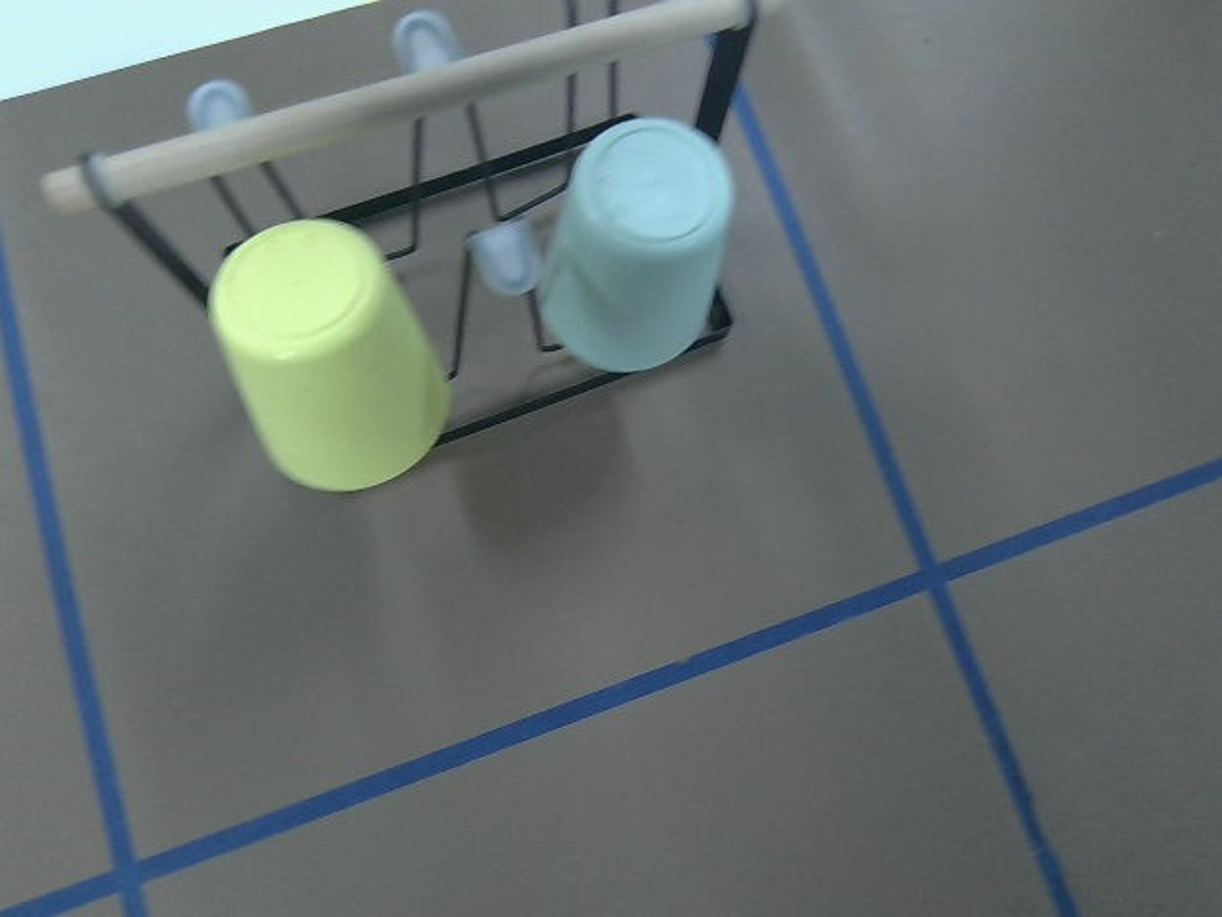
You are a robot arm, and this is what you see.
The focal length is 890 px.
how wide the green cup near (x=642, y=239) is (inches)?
approximately 2.6 inches
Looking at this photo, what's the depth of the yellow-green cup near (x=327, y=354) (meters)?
approximately 0.294 meters
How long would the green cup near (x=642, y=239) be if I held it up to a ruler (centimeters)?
approximately 10.5 centimeters
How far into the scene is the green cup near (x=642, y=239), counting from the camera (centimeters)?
approximately 30.8 centimeters
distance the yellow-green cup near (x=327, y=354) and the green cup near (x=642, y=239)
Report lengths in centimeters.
approximately 11.4 centimeters
